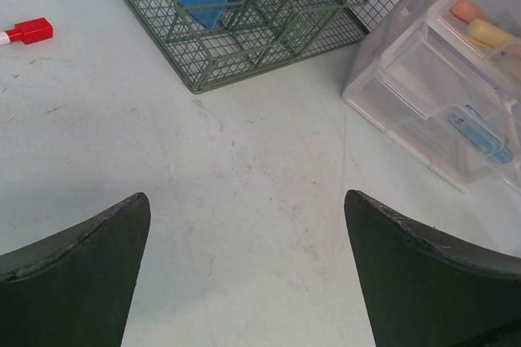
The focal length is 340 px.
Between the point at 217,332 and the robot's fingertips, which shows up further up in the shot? The robot's fingertips.
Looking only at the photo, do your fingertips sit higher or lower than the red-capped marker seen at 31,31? Lower.
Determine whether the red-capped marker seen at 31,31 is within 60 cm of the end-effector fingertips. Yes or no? Yes.
